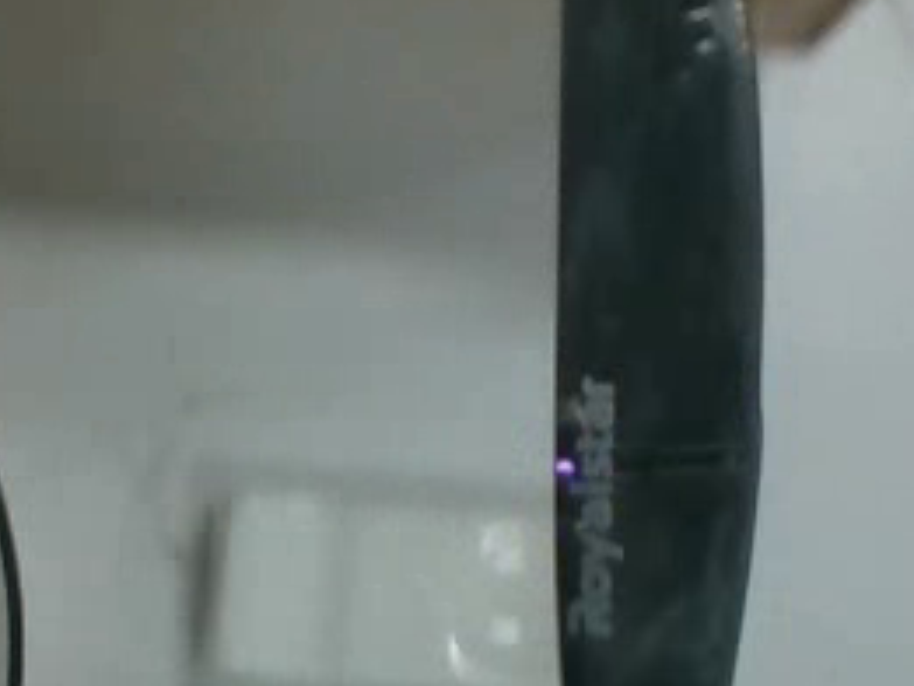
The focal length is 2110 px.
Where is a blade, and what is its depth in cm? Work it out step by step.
Pixel: (656, 456)
Endpoints: (562, 297), (758, 297)
Span in pixels = 758 - 562 = 196 px
True span ~ 1.6 cm
Distance from the camera = focal length * true span / span in pixels = 2110 * 1.6 / 196 = 17.2 cm
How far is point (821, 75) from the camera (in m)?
0.369
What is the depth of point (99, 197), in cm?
35.9
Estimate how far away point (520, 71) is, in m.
0.365
